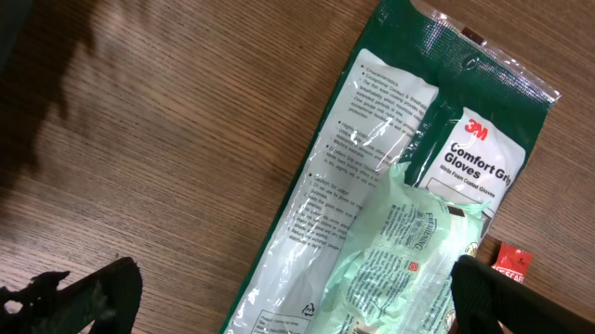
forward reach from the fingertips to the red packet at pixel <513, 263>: 0.081 meters
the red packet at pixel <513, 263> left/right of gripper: right
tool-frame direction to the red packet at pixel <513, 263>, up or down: down
